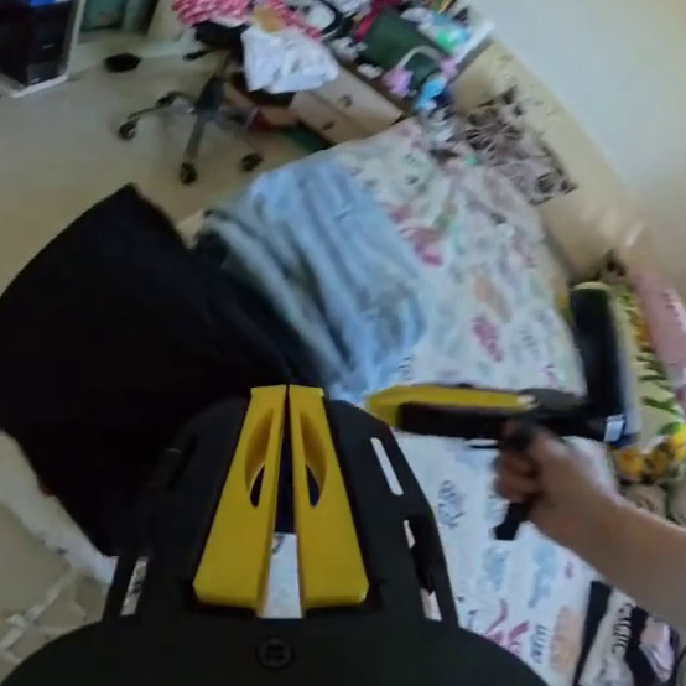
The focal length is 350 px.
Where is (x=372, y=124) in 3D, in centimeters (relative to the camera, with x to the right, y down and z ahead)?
(19.0, -115.9, 167.7)

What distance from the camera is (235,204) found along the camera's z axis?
0.403 m

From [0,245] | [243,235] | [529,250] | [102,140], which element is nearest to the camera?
[243,235]

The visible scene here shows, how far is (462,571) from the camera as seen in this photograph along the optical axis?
505 millimetres

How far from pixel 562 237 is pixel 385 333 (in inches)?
83.64

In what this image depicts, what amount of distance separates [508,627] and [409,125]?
1.853m

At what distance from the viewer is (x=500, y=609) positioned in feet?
1.701

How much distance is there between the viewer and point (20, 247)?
0.821m

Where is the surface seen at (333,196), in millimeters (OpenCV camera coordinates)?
(-9, -220, 502)

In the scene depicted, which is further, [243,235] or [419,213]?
[419,213]

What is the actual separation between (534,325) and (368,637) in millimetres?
1298

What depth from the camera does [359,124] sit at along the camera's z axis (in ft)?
5.576

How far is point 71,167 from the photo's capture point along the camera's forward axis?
1051mm

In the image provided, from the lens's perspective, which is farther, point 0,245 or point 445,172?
point 445,172

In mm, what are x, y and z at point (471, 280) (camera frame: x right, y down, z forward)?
(373, -183, 984)

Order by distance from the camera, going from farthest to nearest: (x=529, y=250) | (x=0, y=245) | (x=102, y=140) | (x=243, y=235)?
(x=529, y=250)
(x=102, y=140)
(x=0, y=245)
(x=243, y=235)

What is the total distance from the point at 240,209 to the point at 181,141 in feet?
4.721

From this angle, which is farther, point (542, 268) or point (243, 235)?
point (542, 268)

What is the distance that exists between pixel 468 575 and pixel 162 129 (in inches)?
79.77

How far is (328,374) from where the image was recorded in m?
0.392

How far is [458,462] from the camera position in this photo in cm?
60.5

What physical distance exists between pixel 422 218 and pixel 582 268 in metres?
1.673

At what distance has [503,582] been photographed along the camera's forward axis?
0.549m
